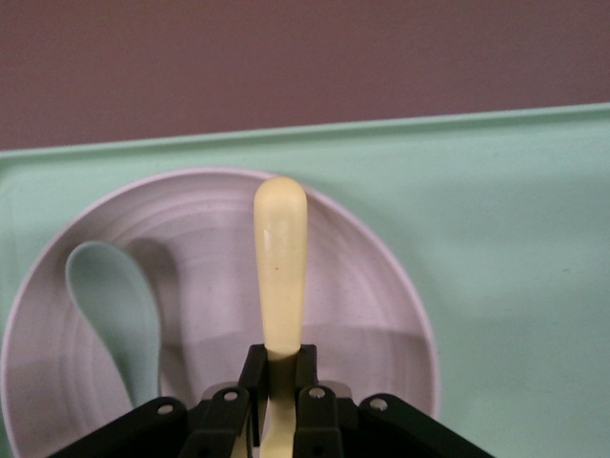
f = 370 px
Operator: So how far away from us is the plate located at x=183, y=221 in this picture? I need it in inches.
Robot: 7.1
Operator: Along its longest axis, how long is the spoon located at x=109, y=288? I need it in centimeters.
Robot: 7.0
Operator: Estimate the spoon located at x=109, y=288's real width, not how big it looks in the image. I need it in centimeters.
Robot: 3.1
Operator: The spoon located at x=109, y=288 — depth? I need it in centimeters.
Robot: 17.1
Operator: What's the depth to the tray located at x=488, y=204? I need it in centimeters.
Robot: 18.0
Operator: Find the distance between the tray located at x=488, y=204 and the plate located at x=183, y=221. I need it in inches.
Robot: 5.9
